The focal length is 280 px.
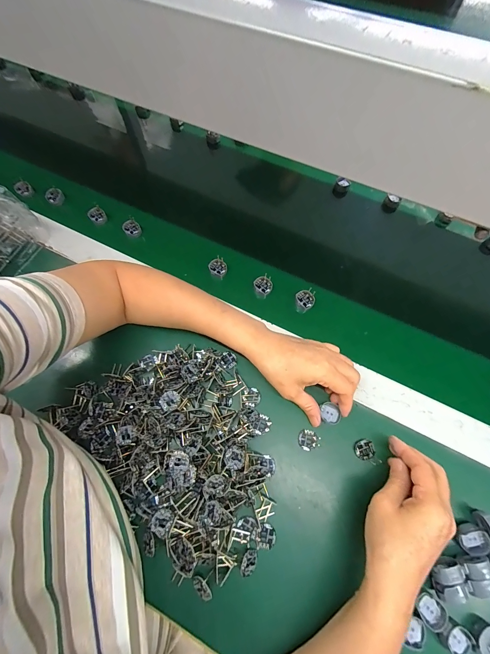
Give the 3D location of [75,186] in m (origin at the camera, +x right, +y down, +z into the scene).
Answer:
(-0.322, -0.265, 0.527)

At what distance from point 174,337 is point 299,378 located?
180 millimetres

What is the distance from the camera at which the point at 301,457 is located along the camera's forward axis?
341 mm

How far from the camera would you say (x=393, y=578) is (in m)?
0.235

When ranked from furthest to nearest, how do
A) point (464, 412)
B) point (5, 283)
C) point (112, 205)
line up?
point (112, 205) → point (464, 412) → point (5, 283)

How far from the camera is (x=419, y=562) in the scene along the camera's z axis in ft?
0.778

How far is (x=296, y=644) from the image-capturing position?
27.1 centimetres

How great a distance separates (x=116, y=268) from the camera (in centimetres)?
35.8

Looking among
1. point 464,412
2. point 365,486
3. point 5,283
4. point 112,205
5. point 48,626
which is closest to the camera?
point 48,626

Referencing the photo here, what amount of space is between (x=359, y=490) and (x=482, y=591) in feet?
0.430

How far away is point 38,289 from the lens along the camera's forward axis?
264 millimetres

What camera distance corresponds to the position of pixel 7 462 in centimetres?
20.9

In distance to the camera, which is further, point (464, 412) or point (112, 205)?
point (112, 205)

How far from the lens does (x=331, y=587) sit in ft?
0.940

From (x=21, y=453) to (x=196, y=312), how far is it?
202mm

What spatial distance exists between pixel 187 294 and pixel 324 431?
0.794 ft

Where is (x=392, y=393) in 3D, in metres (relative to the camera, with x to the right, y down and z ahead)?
(0.194, 0.087, 0.367)

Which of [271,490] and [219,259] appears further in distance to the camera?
[219,259]

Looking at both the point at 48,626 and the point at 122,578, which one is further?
the point at 122,578

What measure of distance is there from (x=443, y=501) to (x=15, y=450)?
370 mm

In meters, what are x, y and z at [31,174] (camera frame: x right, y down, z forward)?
(-0.411, -0.294, 0.536)

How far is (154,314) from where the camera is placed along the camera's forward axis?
1.148ft

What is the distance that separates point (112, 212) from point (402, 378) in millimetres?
551
